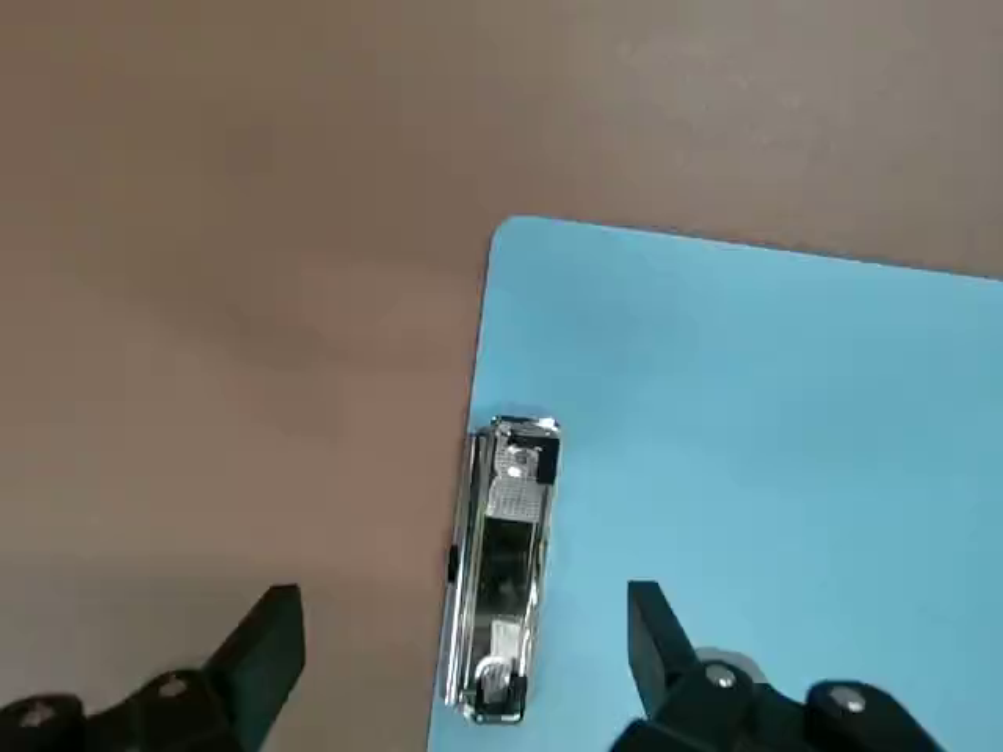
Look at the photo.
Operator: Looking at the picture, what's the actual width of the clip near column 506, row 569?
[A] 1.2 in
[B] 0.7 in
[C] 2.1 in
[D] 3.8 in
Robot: [A]
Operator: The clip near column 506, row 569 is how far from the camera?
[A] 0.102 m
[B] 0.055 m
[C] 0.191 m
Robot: [C]
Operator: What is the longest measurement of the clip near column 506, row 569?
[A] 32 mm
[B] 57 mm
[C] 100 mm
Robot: [C]
